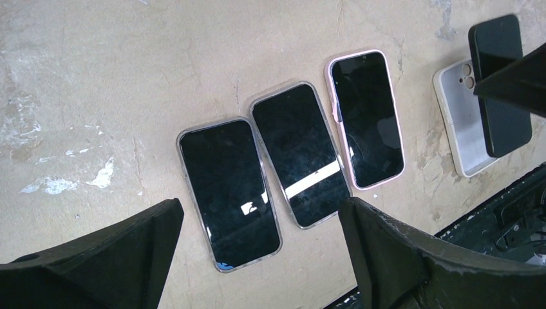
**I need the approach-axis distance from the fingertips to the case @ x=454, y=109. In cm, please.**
Approx. 20.9 centimeters.

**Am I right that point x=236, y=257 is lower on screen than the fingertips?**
Yes.

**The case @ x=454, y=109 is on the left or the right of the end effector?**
It's right for the case @ x=454, y=109.

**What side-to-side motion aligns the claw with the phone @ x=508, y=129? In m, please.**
Just about 0.263 meters to the right.

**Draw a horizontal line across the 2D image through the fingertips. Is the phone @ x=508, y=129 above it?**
Yes.

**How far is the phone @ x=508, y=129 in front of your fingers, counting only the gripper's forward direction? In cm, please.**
Roughly 14.4 centimeters.

